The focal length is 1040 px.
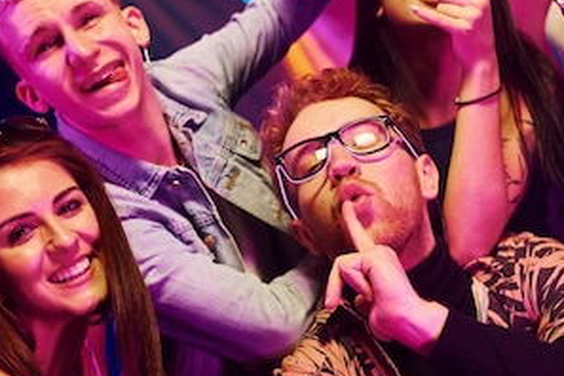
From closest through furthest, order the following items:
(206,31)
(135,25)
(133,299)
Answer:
(133,299)
(135,25)
(206,31)

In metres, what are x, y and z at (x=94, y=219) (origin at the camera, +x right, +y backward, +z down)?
(-0.41, -2.32, 0.07)

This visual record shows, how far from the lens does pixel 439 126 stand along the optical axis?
2946 mm

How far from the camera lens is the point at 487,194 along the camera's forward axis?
252 centimetres

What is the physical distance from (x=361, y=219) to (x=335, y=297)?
32 centimetres

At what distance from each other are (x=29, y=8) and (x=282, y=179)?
75 cm

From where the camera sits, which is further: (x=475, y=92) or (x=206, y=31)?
(x=206, y=31)

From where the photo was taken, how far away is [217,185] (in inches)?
108

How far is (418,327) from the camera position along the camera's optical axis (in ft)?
6.38

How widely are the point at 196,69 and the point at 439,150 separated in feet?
2.33

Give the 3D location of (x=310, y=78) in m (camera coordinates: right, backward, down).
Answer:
(0.07, -2.66, -0.28)

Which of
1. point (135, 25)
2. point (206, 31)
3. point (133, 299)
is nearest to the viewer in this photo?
point (133, 299)

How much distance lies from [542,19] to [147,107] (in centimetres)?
216

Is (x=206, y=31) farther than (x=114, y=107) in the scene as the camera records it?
Yes

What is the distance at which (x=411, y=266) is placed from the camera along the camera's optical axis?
236 centimetres

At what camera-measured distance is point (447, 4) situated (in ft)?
8.36

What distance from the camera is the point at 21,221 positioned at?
2260 mm

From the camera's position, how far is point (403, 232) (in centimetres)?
233

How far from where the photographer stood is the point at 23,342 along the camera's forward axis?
2.19m

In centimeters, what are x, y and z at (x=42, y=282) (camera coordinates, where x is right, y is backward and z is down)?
(-50, -224, 20)

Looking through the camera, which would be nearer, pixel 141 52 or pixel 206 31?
pixel 141 52

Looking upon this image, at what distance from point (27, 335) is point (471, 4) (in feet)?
4.22

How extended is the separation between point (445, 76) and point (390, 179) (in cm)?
74
